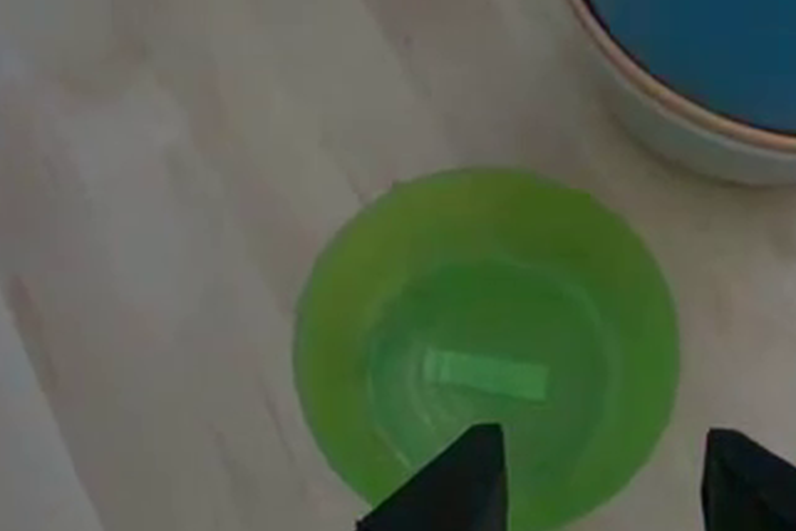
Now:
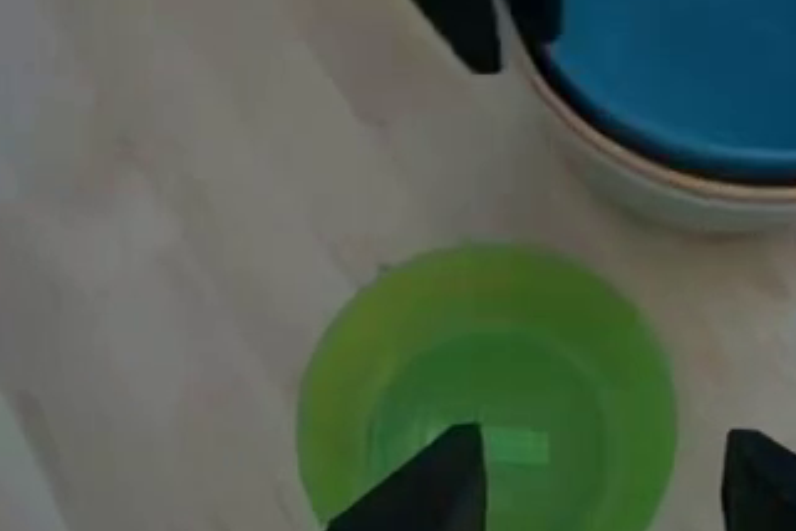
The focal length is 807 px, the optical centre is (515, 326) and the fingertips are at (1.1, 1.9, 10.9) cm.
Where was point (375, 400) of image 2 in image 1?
[376, 321]
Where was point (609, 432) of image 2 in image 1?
[609, 373]
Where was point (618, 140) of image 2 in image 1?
[649, 72]
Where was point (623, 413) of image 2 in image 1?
[625, 355]
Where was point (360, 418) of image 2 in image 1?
[360, 337]
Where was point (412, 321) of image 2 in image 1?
[420, 243]
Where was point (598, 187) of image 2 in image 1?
[624, 121]
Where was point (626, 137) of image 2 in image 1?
[658, 72]
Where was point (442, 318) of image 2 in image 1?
[451, 243]
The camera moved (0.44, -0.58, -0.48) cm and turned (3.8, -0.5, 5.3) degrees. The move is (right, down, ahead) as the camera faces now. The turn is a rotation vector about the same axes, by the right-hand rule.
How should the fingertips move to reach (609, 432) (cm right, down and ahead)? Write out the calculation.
In image 1: (609, 373)
Lens distortion: small
Without the rotation = (609, 373) rotated by (-3.8, 0.5, -5.3) degrees = (623, 418)
Shift in x = 623 − 609 = 14 px
Pixels from centre = 623 − 515 = 108 px
Depth = (focal length × move right − pixels from centre × move ahead) ÷ shift = (807 × 0.44 − 108 × (-0.48)) ÷ 14 = (355.08 − (-51.84)) ÷ 14 = 406.92 ÷ 14 = 29.1 cm
Right of the camera = (x − centre x) × depth ÷ focal length = (609 − 515) × 29.1 ÷ 807 = 3.4 cm
Down from the camera = (y − centre y) × depth ÷ focal length = (432 − 326) × 29.1 ÷ 807 = 3.8 cm
From the fingertips = (right, down, depth) − fingertips = (3.4, 3.8, 29.1) − (1.1, 1.9, 10.9) = (2.3, 1.9, 18.2) cm
Between the fingers? no
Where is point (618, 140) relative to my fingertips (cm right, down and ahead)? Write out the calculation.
In image 1: (649, 72)
Lens distortion: small
Without the rotation = (649, 72) rotated by (-3.8, 0.5, -5.3) degrees = (632, 118)
Shift in y = 118 − 140 = -22 px
Pixels from centre = 118 − 326 = -208 px
Depth = (focal length × move down − pixels from centre × move ahead) ÷ shift = (807 × (-0.58) − (-208) × (-0.48)) ÷ (-22) = (-468.06 − 99.84) ÷ (-22) = -567.9 ÷ (-22) = 25.8 cm
Right of the camera = (x − centre x) × depth ÷ focal length = (618 − 515) × 25.8 ÷ 807 = 3.3 cm
Down from the camera = (y − centre y) × depth ÷ focal length = (140 − 326) × 25.8 ÷ 807 = -5.9 cm
From the fingertips = (right, down, depth) − fingertips = (3.3, -5.9, 25.8) − (1.1, 1.9, 10.9) = (2.2, -7.8, 14.9) cm
Between the fingers? no
